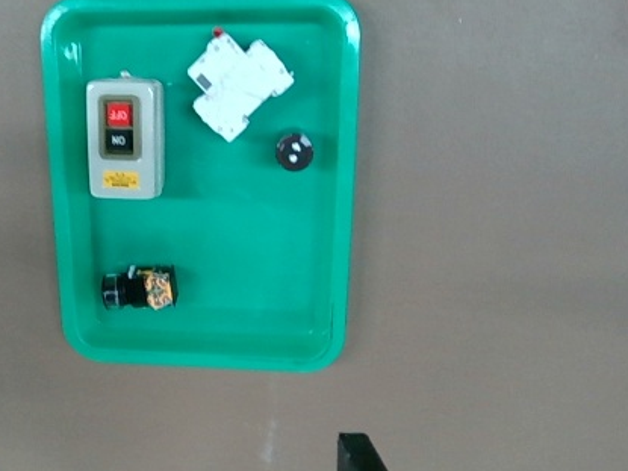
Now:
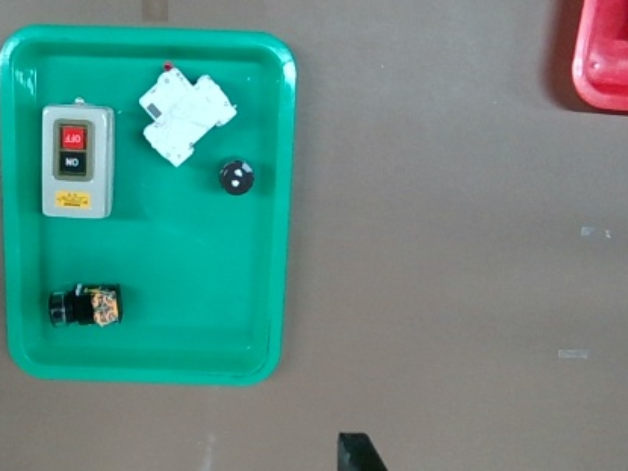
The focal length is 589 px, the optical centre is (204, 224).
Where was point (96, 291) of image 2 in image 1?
[149, 273]
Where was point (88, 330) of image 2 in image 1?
[142, 314]
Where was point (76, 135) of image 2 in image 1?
[122, 111]
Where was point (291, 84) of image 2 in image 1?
[355, 46]
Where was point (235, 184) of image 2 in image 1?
[293, 159]
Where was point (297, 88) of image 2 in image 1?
[362, 50]
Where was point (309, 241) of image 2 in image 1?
[376, 218]
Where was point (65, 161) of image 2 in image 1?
[111, 139]
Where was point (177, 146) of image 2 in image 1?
[230, 119]
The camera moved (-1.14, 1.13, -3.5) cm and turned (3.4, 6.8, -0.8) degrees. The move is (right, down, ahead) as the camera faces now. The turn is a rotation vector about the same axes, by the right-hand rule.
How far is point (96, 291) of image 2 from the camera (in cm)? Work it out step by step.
In image 1: (149, 273)
Lens distortion: small
Corrected for the turn = (149, 273) rotated by (-3.4, -6.8, 0.8) degrees = (76, 308)
Disparity in x = 76 − 96 = -20 px
Pixels from centre = 76 − 204 = -128 px
Depth = (focal length × move right − pixels from centre × move ahead) ÷ disparity = (589 × (-1.14) − (-128) × (-3.5)) ÷ (-20) = (-671.46 − 448) ÷ (-20) = -1119.46 ÷ (-20) = 56.0 cm
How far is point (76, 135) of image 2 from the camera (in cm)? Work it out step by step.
In image 1: (122, 111)
Lens distortion: small
Corrected for the turn = (122, 111) rotated by (-3.4, -6.8, 0.8) degrees = (52, 143)
Disparity in x = 52 − 76 = -24 px
Pixels from centre = 52 − 204 = -152 px
Depth = (focal length × move right − pixels from centre × move ahead) ÷ disparity = (589 × (-1.14) − (-152) × (-3.5)) ÷ (-24) = (-671.46 − 532) ÷ (-24) = -1203.46 ÷ (-24) = 50.1 cm
